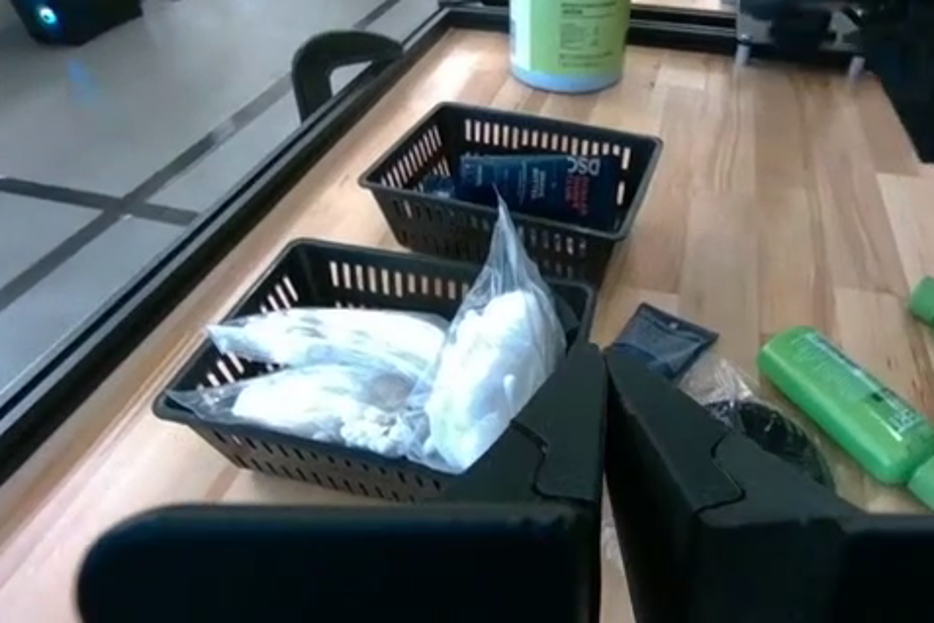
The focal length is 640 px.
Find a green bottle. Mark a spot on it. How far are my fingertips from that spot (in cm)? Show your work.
Where the fingertips would meet: at (599, 387), depth ≈ 11.0 cm
Green bottle: at (878, 428), depth ≈ 26.5 cm
Forward = object depth - fingertip depth = 26.5 - 11.0 = 15.5 cm
Right of the fingertips ≈ 13.2 cm
Down from the fingertips ≈ 4.5 cm
Total distance = √(forward² + right² + down²) = √(15.5² + 13.2² + 4.5²) = 20.9 cm
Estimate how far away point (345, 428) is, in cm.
22.4
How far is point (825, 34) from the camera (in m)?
0.61
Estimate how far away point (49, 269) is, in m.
1.72
